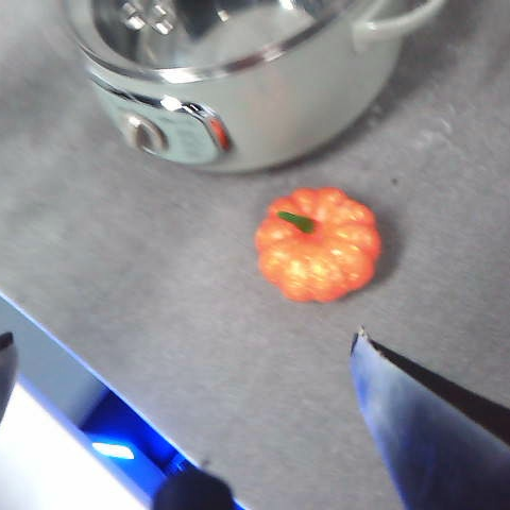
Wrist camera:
1. 11 cm: is the pumpkin at [318, 243] wider than that? (yes/no)
no
2. What distance is the pumpkin at [318, 243] from the camera at, in centimeters? Digits only.
31.4
